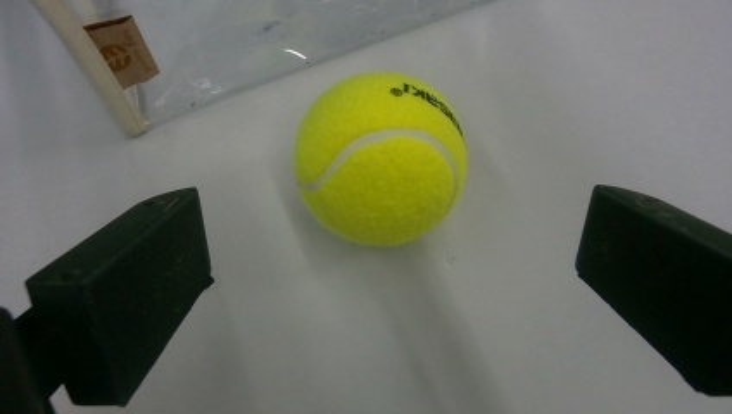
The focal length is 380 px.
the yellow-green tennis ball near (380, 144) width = 2.4 in.
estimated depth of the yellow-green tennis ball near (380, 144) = 4.6 in.
